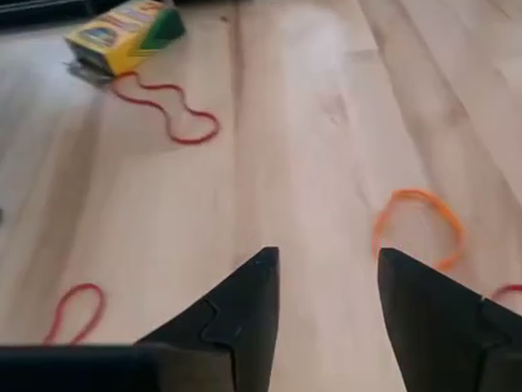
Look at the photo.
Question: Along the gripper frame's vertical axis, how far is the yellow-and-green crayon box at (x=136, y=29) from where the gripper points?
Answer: Up by 7.6 centimetres.

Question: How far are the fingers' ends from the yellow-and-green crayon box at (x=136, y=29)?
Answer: 38.7 centimetres.

